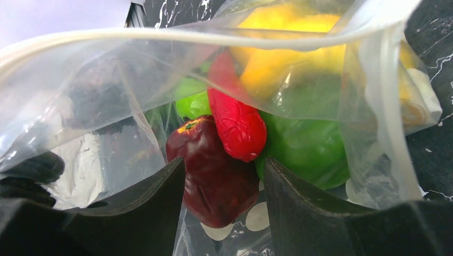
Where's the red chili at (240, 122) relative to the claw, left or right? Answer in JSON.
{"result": "right"}
